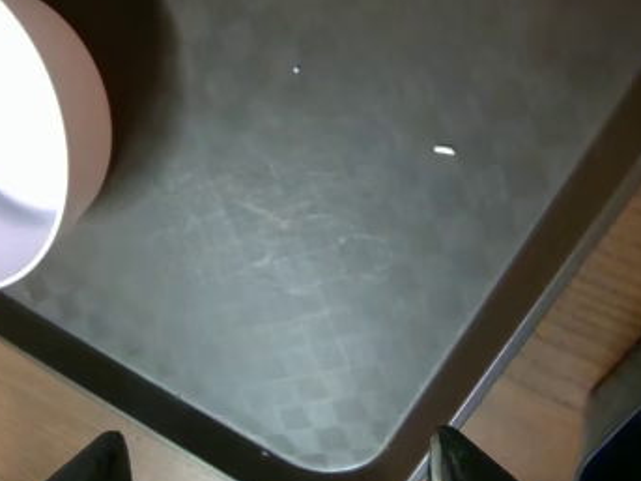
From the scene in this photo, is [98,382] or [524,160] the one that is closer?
[524,160]

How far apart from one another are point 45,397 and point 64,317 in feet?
0.180

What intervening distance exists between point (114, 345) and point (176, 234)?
0.226ft

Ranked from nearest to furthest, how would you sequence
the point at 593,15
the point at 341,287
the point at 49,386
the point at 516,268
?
the point at 593,15, the point at 516,268, the point at 341,287, the point at 49,386

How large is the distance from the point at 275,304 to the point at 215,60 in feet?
0.313

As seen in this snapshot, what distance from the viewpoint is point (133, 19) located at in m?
0.219

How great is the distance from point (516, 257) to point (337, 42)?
9.4cm

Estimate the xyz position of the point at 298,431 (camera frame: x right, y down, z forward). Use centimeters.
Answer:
(-1.0, 8.2, 26.0)

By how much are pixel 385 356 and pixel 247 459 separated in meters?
0.085

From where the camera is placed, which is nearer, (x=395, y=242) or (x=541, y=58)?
(x=541, y=58)

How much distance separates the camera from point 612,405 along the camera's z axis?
0.647 ft

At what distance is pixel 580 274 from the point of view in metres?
0.211

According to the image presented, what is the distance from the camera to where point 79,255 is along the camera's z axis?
26.2 cm

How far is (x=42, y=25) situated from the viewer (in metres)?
0.196

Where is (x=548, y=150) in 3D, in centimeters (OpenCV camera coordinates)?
(7.1, -2.8, 19.8)

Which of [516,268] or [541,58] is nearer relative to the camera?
[541,58]

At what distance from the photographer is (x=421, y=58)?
0.198 metres

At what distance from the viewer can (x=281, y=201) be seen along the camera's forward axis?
22.7 cm

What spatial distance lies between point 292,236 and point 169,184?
0.054m

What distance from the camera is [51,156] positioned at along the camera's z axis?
0.247m

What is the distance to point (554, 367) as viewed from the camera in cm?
22.4

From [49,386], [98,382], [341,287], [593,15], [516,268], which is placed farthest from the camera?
[49,386]

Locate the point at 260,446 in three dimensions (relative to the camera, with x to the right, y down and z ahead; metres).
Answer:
(-0.027, 0.092, 0.268)
